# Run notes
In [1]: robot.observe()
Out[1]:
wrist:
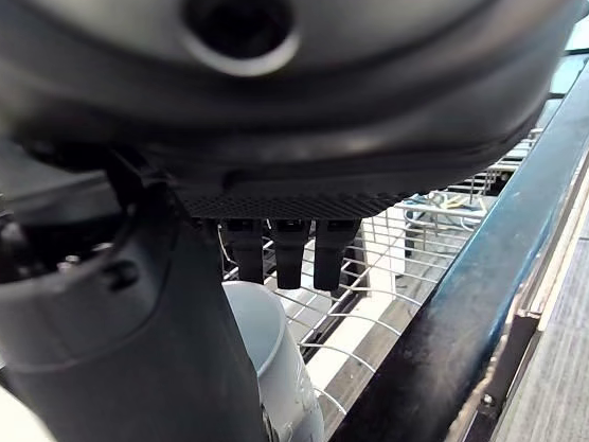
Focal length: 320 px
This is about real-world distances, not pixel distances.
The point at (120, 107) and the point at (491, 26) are 5.3cm apart.
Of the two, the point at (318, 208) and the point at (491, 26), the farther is the point at (318, 208).
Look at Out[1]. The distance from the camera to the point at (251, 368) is 7.6cm.
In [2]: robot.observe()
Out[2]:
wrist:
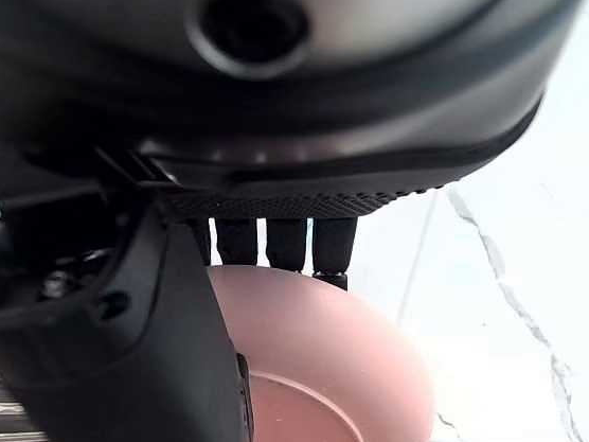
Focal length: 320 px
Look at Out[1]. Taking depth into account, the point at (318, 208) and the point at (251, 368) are 4.4cm apart.
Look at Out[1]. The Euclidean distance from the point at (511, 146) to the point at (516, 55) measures 2.0cm.
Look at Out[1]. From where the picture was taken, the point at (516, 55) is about 5.0cm away.
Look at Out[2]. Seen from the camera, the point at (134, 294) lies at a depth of 4.9cm.
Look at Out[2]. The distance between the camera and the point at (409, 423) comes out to 12.9cm.
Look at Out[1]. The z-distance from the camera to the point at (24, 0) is 3.8cm.
